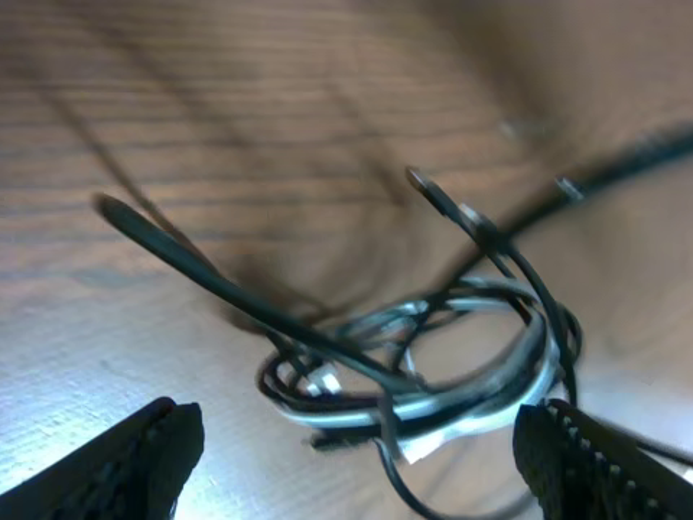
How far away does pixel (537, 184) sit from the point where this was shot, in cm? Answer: 40.2 cm.
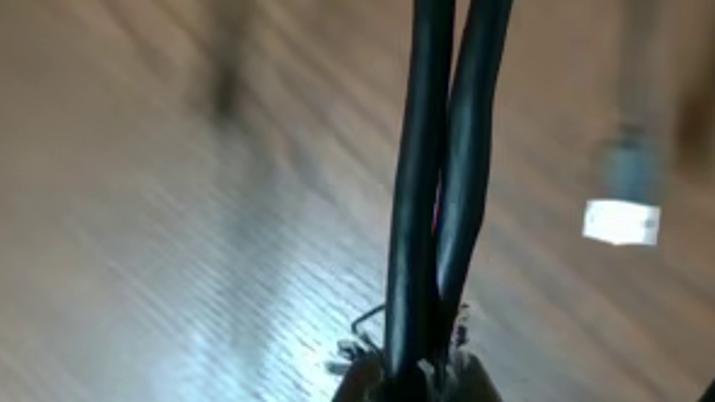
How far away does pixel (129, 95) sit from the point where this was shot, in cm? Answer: 33.8 cm.
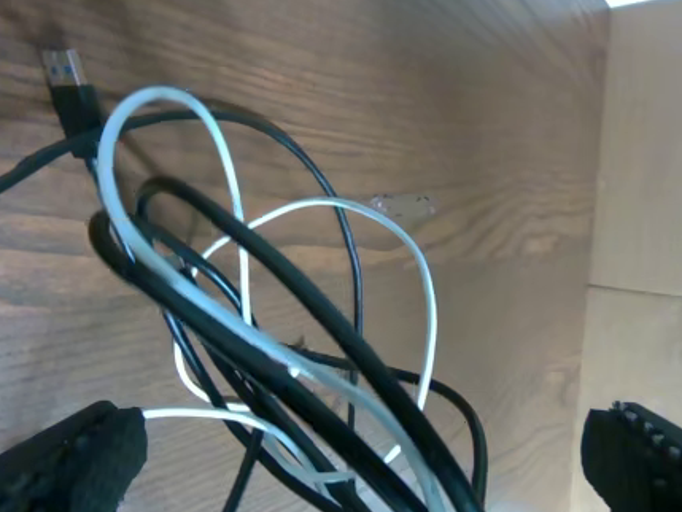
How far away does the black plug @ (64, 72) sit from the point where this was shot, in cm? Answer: 19.9 cm.
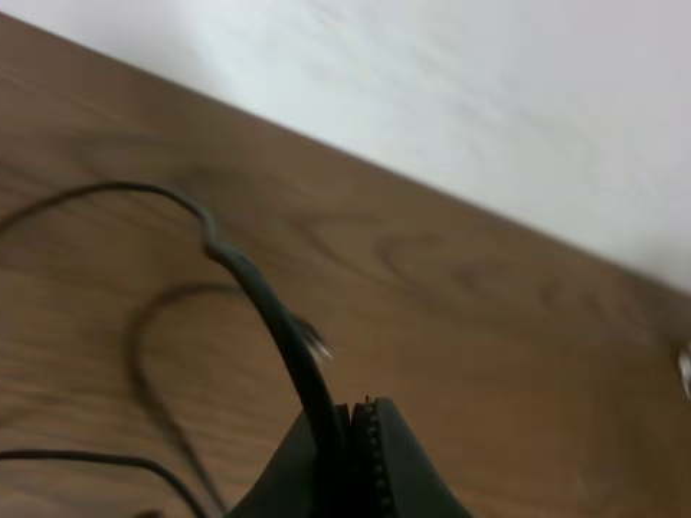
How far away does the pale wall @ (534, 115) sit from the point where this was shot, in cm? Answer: 44.3 cm.
